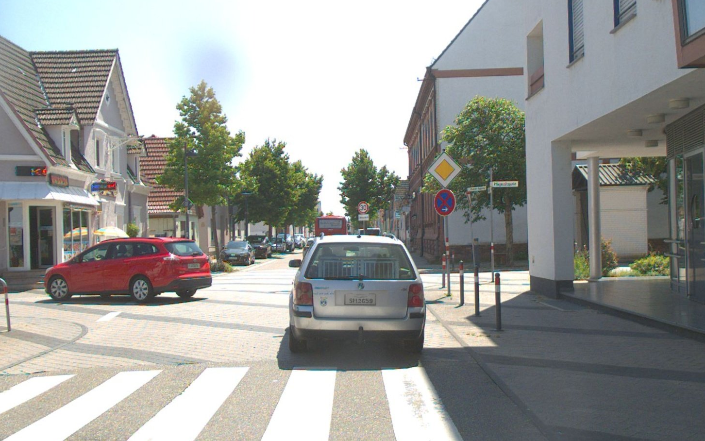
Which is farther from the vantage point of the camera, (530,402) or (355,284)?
(355,284)

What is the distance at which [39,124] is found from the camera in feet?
92.9

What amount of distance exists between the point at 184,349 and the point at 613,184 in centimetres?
2653

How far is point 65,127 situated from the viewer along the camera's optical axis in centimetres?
2916

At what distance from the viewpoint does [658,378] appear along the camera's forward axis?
7.59 m

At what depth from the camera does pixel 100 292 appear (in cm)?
1890

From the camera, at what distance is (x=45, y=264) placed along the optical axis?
28.3m

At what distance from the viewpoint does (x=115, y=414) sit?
22.2ft

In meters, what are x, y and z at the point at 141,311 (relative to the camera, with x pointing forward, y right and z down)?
(16.25, -4.38, 1.79)

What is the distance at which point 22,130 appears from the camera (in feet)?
88.1

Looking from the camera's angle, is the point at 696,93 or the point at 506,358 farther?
the point at 696,93

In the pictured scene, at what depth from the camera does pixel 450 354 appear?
976 centimetres

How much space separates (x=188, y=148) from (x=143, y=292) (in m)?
23.9

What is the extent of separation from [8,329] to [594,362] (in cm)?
1006

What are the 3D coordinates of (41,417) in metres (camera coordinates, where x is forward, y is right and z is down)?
(6.74, -2.68, 1.62)

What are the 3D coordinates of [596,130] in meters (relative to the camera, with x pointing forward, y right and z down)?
(15.18, 4.73, -1.65)

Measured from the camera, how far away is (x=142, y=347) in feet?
35.4

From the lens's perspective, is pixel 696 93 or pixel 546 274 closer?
pixel 696 93

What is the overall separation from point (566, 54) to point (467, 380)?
9034mm

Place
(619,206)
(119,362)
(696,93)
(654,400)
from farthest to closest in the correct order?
(619,206)
(696,93)
(119,362)
(654,400)

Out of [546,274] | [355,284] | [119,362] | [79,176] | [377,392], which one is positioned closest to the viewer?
[377,392]

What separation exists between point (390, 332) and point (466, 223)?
31.6 m

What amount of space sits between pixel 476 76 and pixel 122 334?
101 feet
